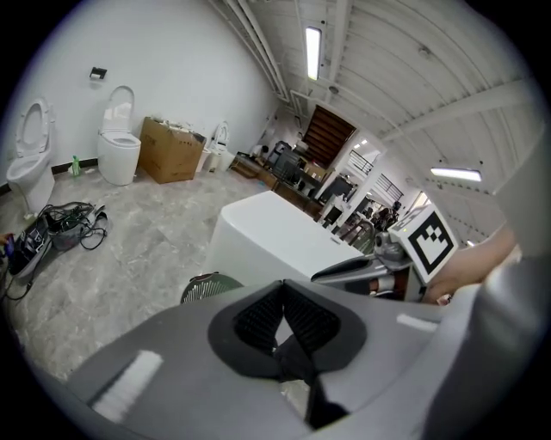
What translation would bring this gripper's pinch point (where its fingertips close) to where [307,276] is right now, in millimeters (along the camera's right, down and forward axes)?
(108, 173, 358)

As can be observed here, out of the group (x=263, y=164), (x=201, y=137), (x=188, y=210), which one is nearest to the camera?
(x=188, y=210)

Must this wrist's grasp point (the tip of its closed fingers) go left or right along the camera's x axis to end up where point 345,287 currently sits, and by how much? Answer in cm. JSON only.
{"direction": "right", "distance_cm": 7.5}

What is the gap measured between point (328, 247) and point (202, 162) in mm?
2233

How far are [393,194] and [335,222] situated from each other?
23.363 feet

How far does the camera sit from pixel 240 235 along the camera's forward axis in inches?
18.96

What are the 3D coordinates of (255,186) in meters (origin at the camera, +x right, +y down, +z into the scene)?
(-0.515, -0.730, 2.909)

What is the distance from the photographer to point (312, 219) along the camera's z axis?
1094mm

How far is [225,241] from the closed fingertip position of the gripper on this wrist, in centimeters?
46.2

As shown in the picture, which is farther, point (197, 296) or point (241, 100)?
point (241, 100)

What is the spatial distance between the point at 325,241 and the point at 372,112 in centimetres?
315.7

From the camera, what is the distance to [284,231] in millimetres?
682

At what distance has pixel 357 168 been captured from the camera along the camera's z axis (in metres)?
6.573

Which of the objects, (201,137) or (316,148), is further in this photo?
(316,148)

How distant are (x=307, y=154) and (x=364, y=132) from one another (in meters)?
2.331

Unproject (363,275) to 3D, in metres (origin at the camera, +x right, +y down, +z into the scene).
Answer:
(0.101, 0.068, 0.129)

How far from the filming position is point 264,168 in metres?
3.608

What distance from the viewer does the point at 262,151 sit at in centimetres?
406.7

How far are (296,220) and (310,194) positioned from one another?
277.9 centimetres

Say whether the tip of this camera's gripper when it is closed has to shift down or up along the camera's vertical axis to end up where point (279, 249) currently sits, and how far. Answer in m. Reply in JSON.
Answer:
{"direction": "down", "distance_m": 0.077}

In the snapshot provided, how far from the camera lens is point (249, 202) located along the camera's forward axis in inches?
28.71

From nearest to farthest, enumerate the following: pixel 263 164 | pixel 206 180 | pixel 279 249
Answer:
pixel 279 249 < pixel 206 180 < pixel 263 164

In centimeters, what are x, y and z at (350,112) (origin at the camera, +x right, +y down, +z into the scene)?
(173.2, -251.4, 232.6)

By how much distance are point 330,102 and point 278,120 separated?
2.501 meters

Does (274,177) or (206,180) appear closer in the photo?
(206,180)

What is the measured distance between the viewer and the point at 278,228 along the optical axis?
2.211 ft

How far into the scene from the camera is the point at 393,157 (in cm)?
249.6
